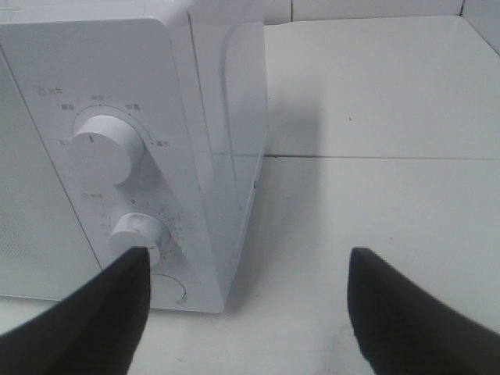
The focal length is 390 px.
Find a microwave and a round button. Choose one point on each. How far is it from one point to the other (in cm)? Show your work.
Microwave: pixel (134, 101), depth ≈ 20.9 cm
Round button: pixel (106, 148), depth ≈ 21.1 cm
Gap across the image ≈ 2.9 cm
Depth gap = 21.1 − 20.9 = 0.2 cm
Straight-line distance = √(gap across the image² + depth gap²) = √(2.9² + 0.2²) = 2.9 cm
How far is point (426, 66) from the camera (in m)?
0.722
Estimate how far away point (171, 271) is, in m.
0.293
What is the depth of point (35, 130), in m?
0.231
